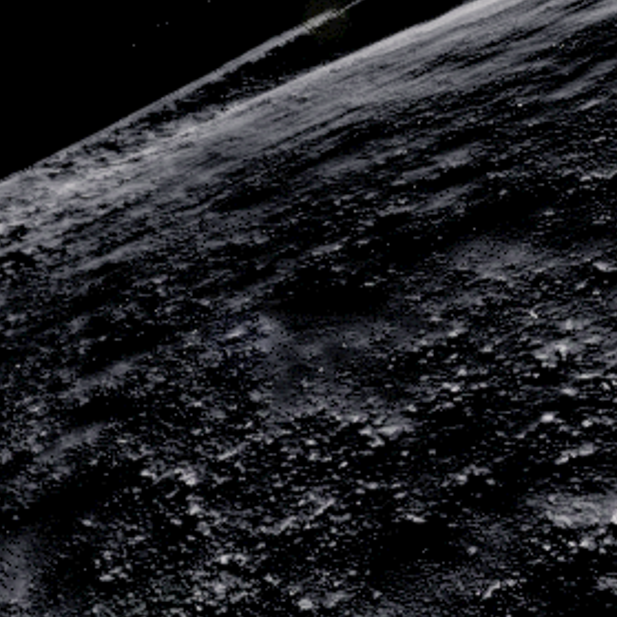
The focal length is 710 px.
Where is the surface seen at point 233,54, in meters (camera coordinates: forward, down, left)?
(62.78, -23.83, 7.15)

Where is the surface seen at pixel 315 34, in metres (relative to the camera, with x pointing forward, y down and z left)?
(27.42, -11.25, -0.24)

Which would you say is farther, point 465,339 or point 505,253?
point 505,253

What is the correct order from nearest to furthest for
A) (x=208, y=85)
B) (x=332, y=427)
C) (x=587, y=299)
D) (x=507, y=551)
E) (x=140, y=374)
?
1. (x=507, y=551)
2. (x=587, y=299)
3. (x=332, y=427)
4. (x=140, y=374)
5. (x=208, y=85)

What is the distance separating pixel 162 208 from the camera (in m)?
12.4

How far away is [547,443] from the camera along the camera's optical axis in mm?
3844

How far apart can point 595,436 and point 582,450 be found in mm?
98

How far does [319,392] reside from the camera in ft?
17.3

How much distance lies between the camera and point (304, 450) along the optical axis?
485cm

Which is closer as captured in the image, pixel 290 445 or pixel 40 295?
pixel 290 445

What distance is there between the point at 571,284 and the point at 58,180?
71.7 ft

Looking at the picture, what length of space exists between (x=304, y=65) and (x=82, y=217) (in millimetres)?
12329

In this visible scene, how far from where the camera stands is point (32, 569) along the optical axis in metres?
5.35

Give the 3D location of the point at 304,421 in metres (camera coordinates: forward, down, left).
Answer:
(5.09, 0.71, 0.04)

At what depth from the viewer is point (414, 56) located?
44.0 feet

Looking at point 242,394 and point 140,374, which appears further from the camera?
point 140,374

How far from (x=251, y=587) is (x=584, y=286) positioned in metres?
2.68

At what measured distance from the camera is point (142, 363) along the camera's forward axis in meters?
7.18

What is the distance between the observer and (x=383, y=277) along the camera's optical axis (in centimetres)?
611

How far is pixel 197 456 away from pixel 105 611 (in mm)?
1138

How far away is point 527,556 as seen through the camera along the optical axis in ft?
11.2

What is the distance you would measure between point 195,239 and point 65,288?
253 centimetres

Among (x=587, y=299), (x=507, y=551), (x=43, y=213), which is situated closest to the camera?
(x=507, y=551)
